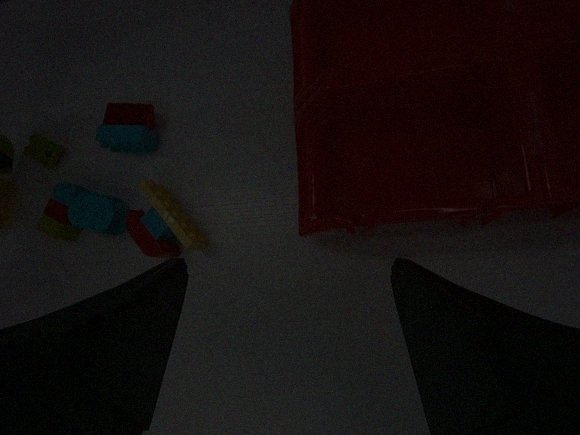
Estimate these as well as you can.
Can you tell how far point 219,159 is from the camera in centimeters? 39.1
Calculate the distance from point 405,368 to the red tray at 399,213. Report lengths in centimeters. 14.4
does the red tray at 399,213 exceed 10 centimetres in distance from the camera yes
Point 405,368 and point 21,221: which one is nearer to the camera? point 405,368
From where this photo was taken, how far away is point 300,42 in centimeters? 34.2
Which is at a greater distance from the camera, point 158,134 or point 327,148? point 158,134
